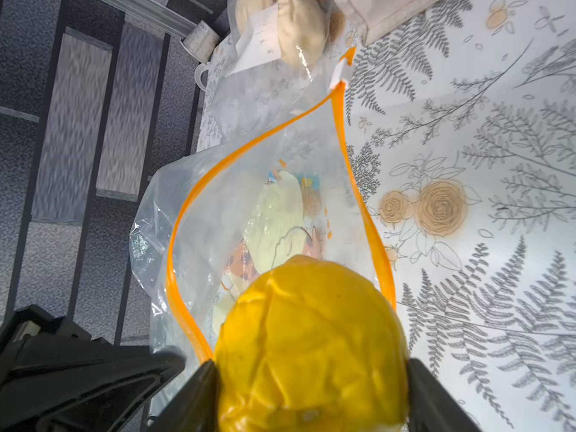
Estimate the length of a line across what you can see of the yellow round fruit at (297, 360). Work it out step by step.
True span ≈ 5.6 cm
Opposite edges: (215, 360), (406, 360)
Apparent span = 406 - 215 = 191 px
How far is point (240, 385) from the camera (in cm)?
7.6
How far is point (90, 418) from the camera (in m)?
0.16
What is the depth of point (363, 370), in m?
0.08
